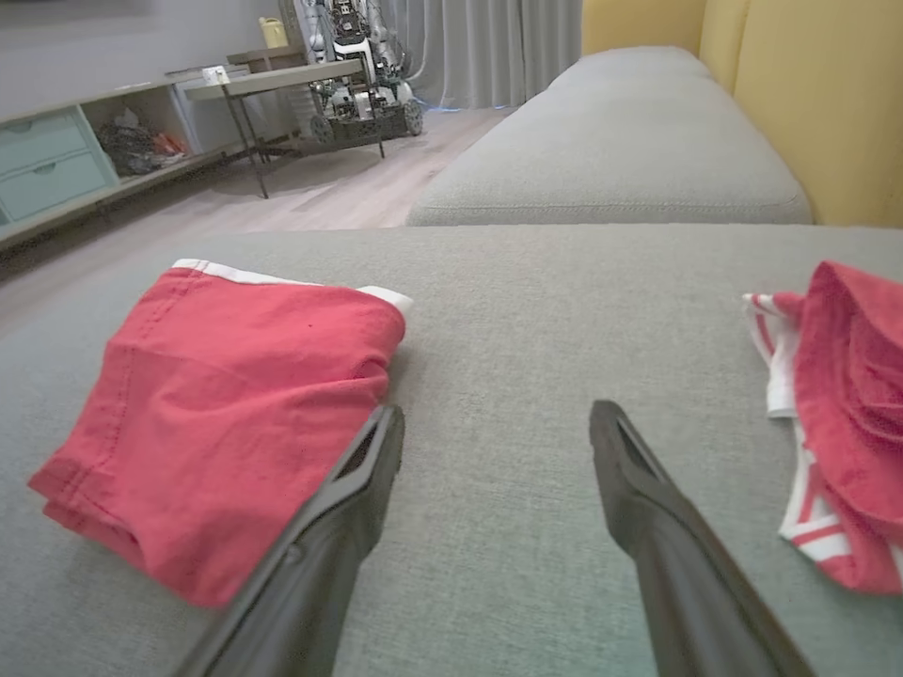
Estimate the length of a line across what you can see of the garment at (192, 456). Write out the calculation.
Actual span ≈ 14.5 cm
Endpoints: (129, 561), (297, 283)
Span in the image = √((297 − 129)² + (561 − 283)²) = 325 px
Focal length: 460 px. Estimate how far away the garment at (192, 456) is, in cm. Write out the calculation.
Distance from the camera = focal length × actual span / span in the image = 460 × 14.5 / 325 = 20.5 cm
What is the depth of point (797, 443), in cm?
19.4
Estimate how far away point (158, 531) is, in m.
0.17
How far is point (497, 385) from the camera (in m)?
0.25
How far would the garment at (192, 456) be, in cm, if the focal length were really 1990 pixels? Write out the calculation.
Distance from the camera = focal length × actual span / span in the image = 1990 × 14.5 / 325 = 88.8 cm
